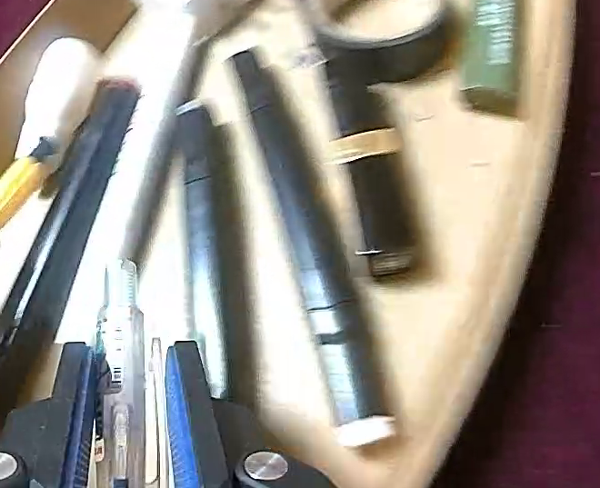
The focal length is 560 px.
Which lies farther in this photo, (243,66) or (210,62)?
(210,62)

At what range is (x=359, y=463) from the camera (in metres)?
0.140

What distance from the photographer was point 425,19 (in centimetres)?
19.0

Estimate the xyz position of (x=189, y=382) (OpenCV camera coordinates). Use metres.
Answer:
(-0.020, 0.026, 0.102)

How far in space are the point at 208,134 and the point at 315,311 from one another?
0.073 meters

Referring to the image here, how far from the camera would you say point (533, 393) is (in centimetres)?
14.1

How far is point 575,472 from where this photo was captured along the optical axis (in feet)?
0.420

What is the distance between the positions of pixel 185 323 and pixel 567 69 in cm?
16.1

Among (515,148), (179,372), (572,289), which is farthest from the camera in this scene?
(515,148)

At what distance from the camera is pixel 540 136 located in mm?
135

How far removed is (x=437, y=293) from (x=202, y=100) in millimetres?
102

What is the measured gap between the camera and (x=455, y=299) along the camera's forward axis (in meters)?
0.156

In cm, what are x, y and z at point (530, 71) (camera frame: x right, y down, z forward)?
(8.5, -5.7, 18.0)

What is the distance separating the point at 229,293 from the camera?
0.163 m

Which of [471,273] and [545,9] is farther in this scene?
[545,9]

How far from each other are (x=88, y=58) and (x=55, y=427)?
0.175m

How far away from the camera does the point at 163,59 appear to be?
206 millimetres

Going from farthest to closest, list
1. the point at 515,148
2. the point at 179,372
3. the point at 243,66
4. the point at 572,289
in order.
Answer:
the point at 243,66 > the point at 515,148 > the point at 572,289 > the point at 179,372

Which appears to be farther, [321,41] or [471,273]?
[321,41]

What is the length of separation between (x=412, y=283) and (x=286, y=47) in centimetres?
10.7

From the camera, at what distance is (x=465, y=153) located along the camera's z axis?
0.575ft

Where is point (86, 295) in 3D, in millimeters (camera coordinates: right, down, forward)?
(-67, 17, 169)

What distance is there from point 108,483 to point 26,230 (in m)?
0.133
